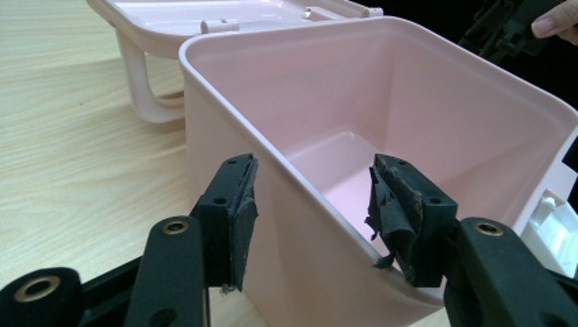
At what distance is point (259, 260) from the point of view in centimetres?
15.4

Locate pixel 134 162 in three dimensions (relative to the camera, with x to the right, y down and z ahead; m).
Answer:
(-0.126, 0.000, 0.242)

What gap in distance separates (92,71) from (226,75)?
0.21m

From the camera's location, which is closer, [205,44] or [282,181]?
[282,181]

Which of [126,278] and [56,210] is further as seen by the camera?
[56,210]

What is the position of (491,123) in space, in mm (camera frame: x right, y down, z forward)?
(164, -32, 236)

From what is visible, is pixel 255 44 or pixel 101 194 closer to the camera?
pixel 255 44

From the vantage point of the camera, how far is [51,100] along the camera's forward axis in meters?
0.27

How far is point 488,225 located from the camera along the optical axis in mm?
67

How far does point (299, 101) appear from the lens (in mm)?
256

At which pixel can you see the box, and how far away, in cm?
(286, 184), 9.7 cm

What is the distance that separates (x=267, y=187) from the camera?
0.11m

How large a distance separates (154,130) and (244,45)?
0.455ft

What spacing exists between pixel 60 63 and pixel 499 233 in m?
0.40

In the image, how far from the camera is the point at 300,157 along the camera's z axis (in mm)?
293

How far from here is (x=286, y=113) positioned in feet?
0.84

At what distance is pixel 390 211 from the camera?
8.2 cm

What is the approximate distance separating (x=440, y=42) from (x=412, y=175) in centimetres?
21.6
